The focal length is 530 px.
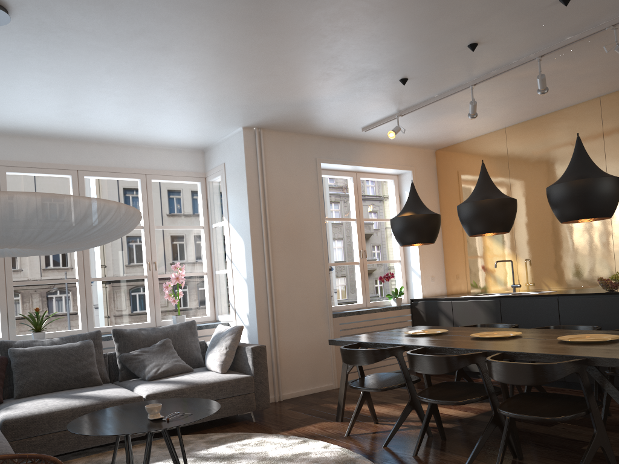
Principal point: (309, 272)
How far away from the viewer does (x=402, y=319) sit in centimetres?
648

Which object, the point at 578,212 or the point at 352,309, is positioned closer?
the point at 578,212

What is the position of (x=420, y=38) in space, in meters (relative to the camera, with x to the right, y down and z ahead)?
(0.77, -1.62, 3.69)

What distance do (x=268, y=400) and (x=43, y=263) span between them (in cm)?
5558

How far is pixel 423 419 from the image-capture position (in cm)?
380

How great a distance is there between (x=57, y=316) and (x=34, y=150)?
53584 millimetres

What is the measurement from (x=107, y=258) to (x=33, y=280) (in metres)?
7.77

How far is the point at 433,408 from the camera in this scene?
363 cm

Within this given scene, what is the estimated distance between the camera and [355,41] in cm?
366

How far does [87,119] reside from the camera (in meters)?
4.83

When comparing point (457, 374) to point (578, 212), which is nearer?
point (578, 212)

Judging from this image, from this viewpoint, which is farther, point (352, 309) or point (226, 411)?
point (352, 309)

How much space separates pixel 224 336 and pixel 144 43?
2501mm

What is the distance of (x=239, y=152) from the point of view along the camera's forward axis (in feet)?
18.0

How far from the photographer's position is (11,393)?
14.0 ft

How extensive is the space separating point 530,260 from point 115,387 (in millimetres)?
4493

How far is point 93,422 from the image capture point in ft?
9.79

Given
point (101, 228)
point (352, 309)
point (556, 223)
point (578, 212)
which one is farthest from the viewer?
point (352, 309)

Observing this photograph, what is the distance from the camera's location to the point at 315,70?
412cm

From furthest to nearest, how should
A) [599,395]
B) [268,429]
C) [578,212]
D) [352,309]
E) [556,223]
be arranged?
[352,309], [556,223], [268,429], [599,395], [578,212]

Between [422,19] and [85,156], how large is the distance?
3.63m

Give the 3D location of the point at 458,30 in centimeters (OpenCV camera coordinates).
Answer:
(101, -164, 362)

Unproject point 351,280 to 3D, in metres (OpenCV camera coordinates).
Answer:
(4.74, 0.89, 60.28)
